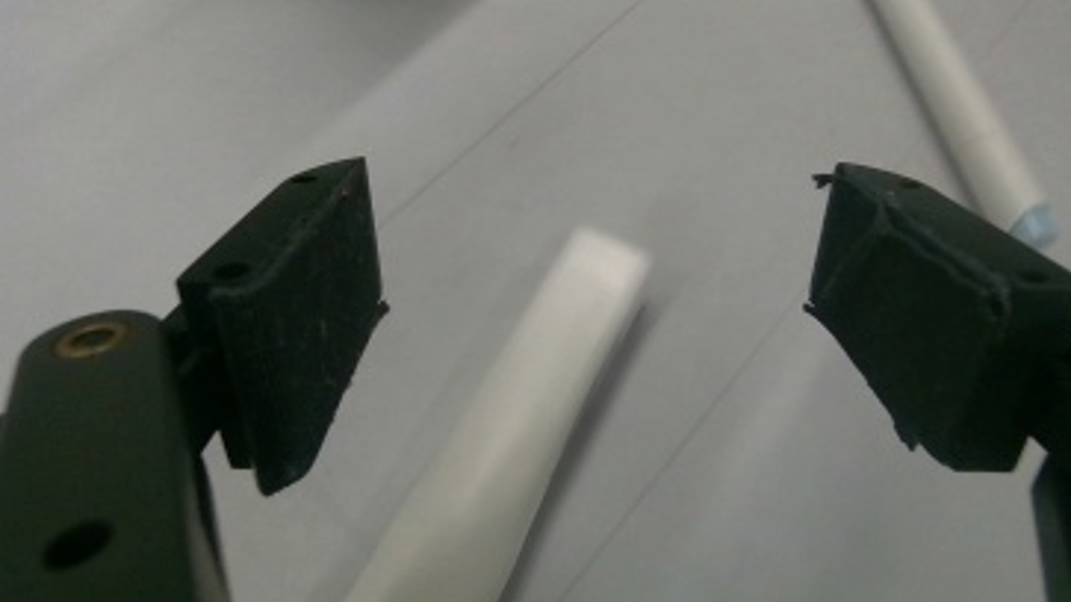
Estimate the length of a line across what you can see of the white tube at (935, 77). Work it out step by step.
Actual size ≈ 1.4 cm
Endpoints: (919, 87), (962, 62)
Size in pixels = √((962 − 919)² + (87 − 62)²) = 50 px
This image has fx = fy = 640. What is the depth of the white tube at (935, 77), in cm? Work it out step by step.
Depth = focal length × actual size ÷ size in pixels = 640 × 1.4 ÷ 50 = 17.9 cm
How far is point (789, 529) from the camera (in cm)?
13.2
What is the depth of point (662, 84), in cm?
18.6
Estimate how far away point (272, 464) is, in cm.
7.6
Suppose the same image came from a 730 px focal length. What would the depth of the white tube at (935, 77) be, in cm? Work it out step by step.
Depth = focal length × actual size ÷ size in pixels = 730 × 1.4 ÷ 50 = 20.4 cm
